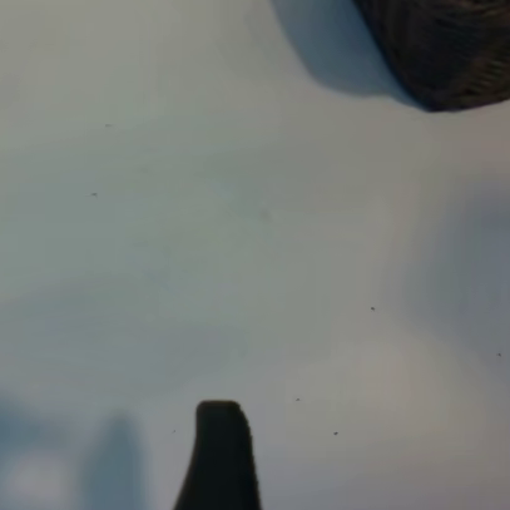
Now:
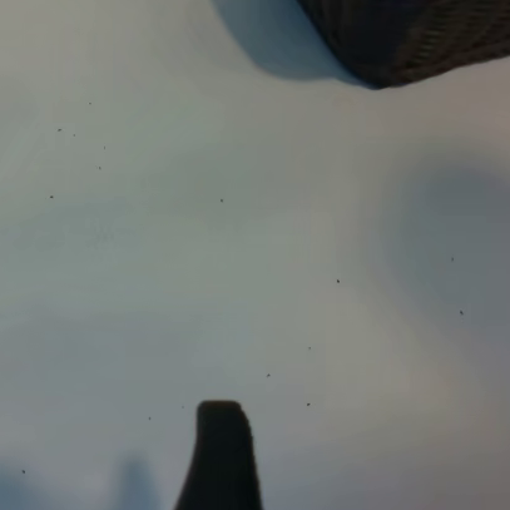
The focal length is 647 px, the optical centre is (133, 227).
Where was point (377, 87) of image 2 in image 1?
[432, 109]
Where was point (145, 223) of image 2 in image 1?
[186, 227]
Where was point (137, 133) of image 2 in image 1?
[185, 134]
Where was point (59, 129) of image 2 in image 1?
[108, 122]
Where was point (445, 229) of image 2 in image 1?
[487, 264]
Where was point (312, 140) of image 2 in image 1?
[361, 159]
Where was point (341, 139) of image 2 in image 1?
[390, 161]
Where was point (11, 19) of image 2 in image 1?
[68, 3]
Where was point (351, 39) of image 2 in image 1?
[413, 60]
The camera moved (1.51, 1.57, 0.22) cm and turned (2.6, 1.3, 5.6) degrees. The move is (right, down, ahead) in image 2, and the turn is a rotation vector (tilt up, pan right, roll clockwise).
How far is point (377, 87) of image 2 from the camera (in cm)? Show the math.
Match in image 1: (432, 109)
Lens distortion: small
Without the rotation = (432, 109) rotated by (-2.6, -1.3, -5.6) degrees = (401, 113)
Shift in y = 113 - 87 = 26 px
Pixels from centre = 113 - 227 = -114 px
Depth = (focal length * move down - pixels from centre * move ahead) / shift = (647 * 1.57 - (-114) * 0.22) / 26 = (1015.79 - (-25.08)) / 26 = 1040.87 / 26 = 40.0 cm
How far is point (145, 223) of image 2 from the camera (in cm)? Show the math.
Match in image 1: (186, 227)
Lens distortion: small
Without the rotation = (186, 227) rotated by (-2.6, -1.3, -5.6) degrees = (172, 252)
Shift in y = 252 - 223 = 29 px
Pixels from centre = 252 - 227 = 25 px
Depth = (focal length * move down - pixels from centre * move ahead) / shift = (647 * 1.57 - 25 * 0.22) / 29 = (1015.79 - 5.5) / 29 = 1010.29 / 29 = 34.8 cm
